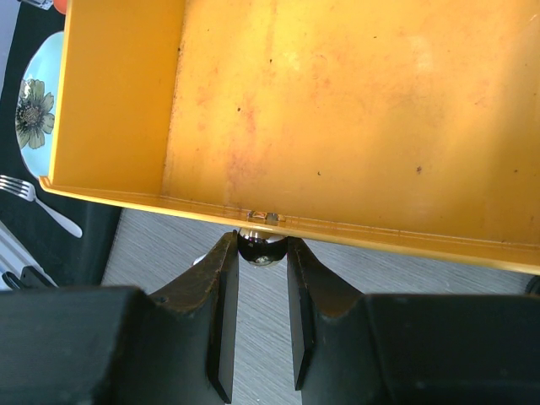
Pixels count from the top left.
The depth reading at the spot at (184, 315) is 5.1 cm.
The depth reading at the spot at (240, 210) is 20.0 cm.
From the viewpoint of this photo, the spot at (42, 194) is 47.6 cm away.
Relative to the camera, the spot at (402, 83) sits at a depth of 16.4 cm.
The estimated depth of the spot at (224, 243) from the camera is 12.8 cm.
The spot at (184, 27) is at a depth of 22.4 cm.
